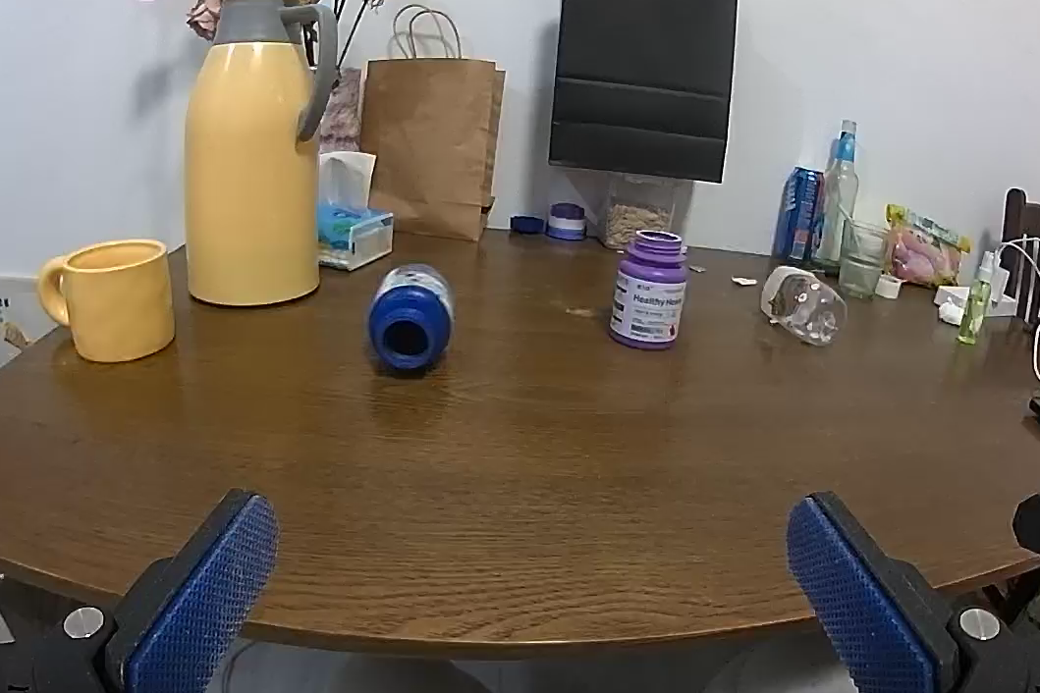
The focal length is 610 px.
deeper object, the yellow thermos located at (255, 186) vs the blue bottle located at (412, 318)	yellow thermos
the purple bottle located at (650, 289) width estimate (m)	0.064
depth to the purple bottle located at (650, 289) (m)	0.513
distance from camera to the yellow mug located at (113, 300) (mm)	374
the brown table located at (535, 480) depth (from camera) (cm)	33.3
